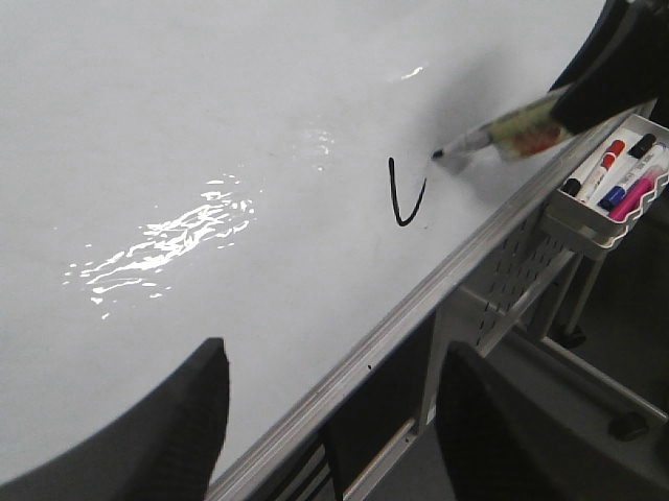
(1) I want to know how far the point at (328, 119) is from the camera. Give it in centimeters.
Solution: 30 centimeters
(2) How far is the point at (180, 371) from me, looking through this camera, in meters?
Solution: 0.09 meters
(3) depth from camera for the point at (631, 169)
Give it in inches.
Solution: 25 inches
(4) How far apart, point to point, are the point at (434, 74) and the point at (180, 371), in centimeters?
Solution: 30 centimeters
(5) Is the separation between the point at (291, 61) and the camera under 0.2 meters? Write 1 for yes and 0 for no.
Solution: 0
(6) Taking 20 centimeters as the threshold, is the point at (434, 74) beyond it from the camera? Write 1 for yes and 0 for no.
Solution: 1
